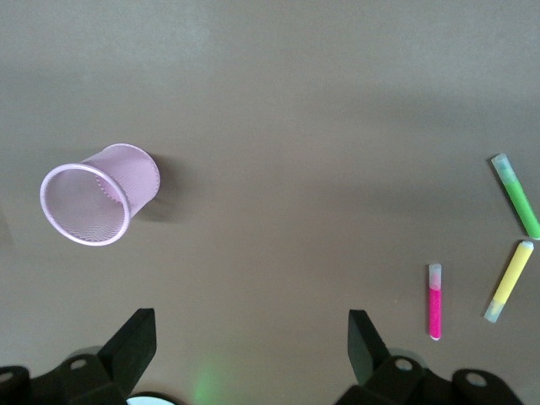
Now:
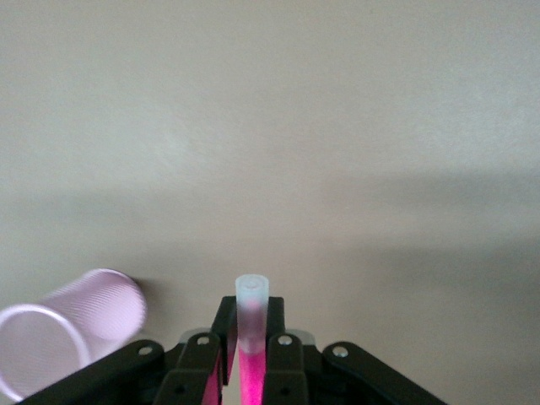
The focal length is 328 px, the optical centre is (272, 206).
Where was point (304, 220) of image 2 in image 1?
[305, 117]
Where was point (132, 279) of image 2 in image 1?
[150, 155]
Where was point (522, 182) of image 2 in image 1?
[484, 105]
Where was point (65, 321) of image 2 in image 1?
[109, 180]
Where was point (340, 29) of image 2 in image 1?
out of view
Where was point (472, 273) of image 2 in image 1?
[429, 175]
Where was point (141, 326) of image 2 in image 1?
[155, 196]
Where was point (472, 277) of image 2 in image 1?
[428, 177]
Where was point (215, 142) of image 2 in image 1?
[235, 35]
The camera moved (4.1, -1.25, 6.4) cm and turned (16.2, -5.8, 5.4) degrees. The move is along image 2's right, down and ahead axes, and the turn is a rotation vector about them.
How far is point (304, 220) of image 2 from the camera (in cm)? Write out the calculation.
In image 1: (305, 117)
Lens distortion: small
Corrected for the turn = (305, 117) rotated by (-16.2, 5.8, -5.4) degrees = (333, 207)
Shift in x = 333 - 304 = 29 px
Pixels from centre = 333 - 272 = 61 px
Depth = (focal length * move right - pixels from centre * move ahead) / shift = (328 * 4.1 - 61 * 6.4) / 29 = (1344.8 - 390.4) / 29 = 954.4 / 29 = 32.9 cm
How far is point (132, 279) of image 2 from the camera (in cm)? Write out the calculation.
In image 1: (150, 155)
Lens distortion: small
Corrected for the turn = (150, 155) rotated by (-16.2, 5.8, -5.4) degrees = (187, 258)
Shift in x = 187 - 132 = 55 px
Pixels from centre = 187 - 272 = -85 px
Depth = (focal length * move right - pixels from centre * move ahead) / shift = (328 * 4.1 - (-85) * 6.4) / 55 = (1344.8 - (-544)) / 55 = 1888.8 / 55 = 34.3 cm
